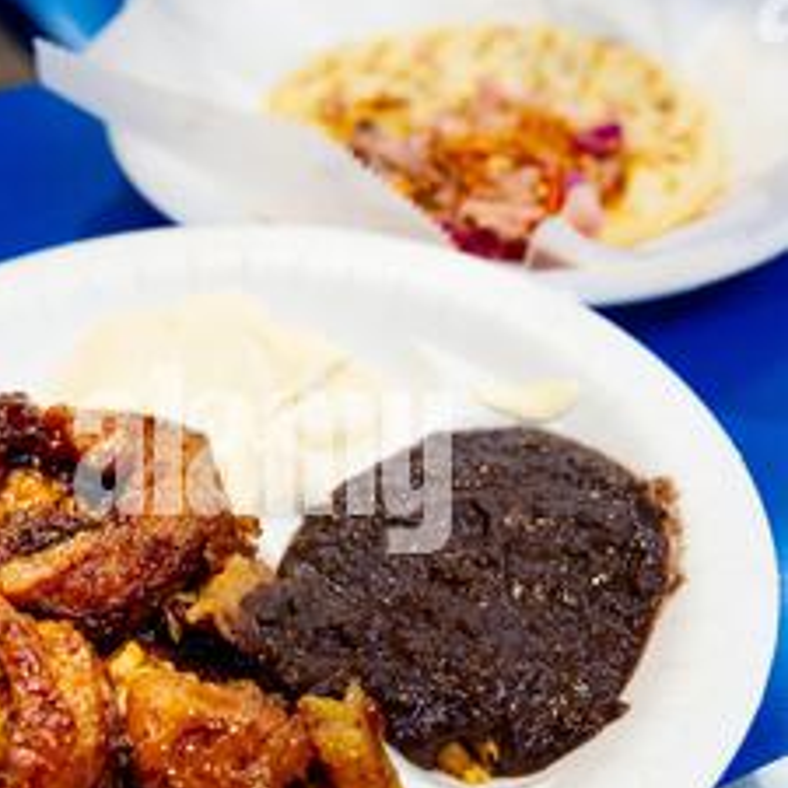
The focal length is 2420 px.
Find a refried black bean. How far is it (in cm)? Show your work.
Pixel: (478, 597)
Opposite edges: (246, 649), (674, 555)
Span in the image = √((674 - 246)² + (649 - 555)²) = 438 px
True span ≈ 10.2 cm
Distance from the camera = focal length · true span / span in the image = 2420 · 10.2 / 438 = 56.4 cm
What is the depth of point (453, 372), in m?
0.648
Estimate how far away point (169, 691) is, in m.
0.529
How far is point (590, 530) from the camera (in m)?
0.579
